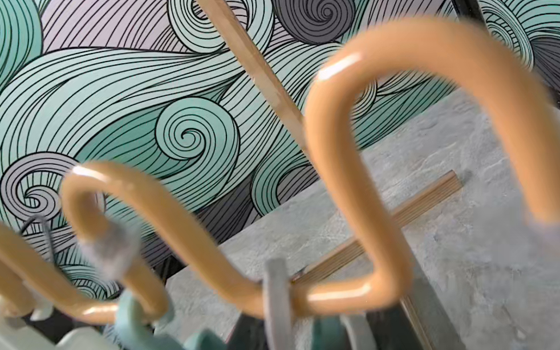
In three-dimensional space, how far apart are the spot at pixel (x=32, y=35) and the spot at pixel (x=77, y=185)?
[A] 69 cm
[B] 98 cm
[A] 69 cm

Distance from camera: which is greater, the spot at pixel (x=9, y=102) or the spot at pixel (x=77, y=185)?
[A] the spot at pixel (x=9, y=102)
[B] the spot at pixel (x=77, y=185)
[A] the spot at pixel (x=9, y=102)

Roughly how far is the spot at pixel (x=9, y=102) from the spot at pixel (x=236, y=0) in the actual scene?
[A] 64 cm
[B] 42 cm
[B] 42 cm

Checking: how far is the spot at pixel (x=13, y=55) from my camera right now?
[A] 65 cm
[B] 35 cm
[A] 65 cm

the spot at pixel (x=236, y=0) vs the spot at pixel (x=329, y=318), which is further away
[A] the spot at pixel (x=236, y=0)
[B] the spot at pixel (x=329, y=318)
[A] the spot at pixel (x=236, y=0)

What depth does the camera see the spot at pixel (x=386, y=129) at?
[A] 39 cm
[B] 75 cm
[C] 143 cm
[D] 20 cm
[B] 75 cm

